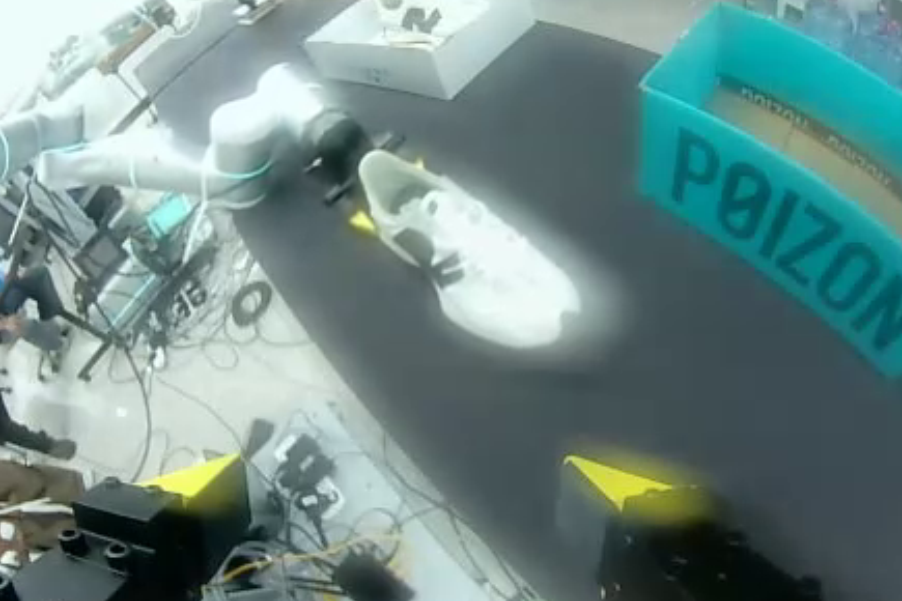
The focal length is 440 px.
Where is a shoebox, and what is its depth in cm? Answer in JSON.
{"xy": [490, 11], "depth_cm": 61.7}
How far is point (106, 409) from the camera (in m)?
1.82
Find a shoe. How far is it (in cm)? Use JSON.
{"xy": [498, 289], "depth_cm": 40.5}
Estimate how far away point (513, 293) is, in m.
0.40
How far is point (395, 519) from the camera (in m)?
1.02
